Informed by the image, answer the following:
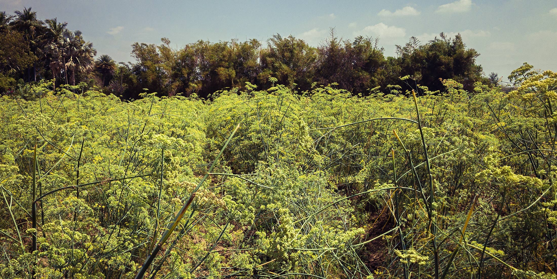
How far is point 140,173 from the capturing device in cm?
285

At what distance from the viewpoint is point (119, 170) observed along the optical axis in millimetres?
2410

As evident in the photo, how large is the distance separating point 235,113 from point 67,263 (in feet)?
13.1

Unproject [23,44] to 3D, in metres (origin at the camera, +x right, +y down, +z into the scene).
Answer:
(-18.82, -7.04, 20.02)

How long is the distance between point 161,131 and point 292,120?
2230mm

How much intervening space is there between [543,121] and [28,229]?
460 centimetres

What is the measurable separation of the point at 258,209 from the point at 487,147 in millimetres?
3160

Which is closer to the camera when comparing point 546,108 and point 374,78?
point 546,108

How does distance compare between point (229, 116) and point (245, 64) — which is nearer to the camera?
point (229, 116)

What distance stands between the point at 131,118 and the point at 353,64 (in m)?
17.3

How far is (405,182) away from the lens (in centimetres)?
372

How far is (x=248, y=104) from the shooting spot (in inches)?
233

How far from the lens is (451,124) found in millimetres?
3684

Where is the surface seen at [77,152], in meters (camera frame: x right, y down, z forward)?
(-2.40, 0.16, 3.23)

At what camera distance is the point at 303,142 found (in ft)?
7.93

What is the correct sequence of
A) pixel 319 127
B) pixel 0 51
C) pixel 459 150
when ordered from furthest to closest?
pixel 0 51 > pixel 319 127 > pixel 459 150

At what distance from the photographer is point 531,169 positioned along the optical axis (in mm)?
3467

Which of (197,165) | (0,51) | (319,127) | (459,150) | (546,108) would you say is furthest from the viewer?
(0,51)

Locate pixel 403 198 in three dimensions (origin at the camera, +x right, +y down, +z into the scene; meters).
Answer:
(1.70, 0.80, 3.69)

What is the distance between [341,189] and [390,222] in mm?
943

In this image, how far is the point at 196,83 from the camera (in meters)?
20.8

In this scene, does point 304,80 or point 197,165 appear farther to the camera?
point 304,80

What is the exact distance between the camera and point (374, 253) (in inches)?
133
